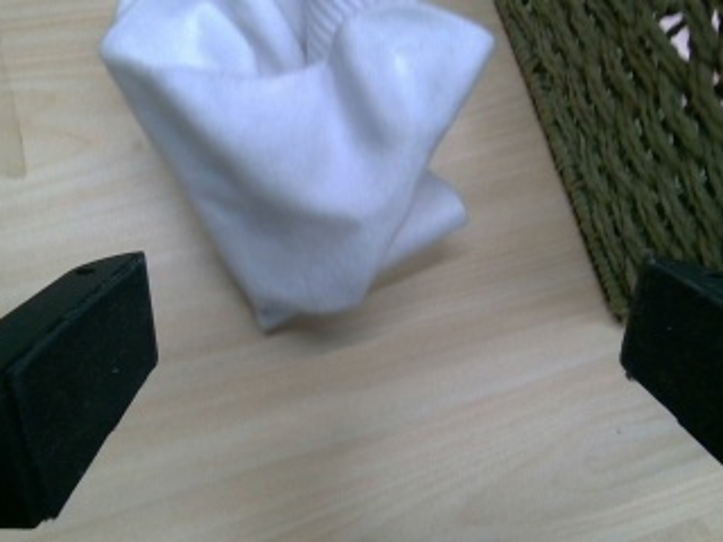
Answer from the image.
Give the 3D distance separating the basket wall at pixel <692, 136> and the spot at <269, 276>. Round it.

14 cm

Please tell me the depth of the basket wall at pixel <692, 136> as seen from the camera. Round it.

Estimated at 15 cm.

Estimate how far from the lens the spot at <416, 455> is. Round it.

It's about 17 cm away.

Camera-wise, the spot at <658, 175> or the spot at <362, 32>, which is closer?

Going with the spot at <362, 32>.

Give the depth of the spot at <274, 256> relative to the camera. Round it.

Somewhere near 15 cm.

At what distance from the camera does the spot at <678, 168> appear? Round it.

16 cm from the camera.

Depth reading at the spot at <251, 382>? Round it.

About 17 cm.

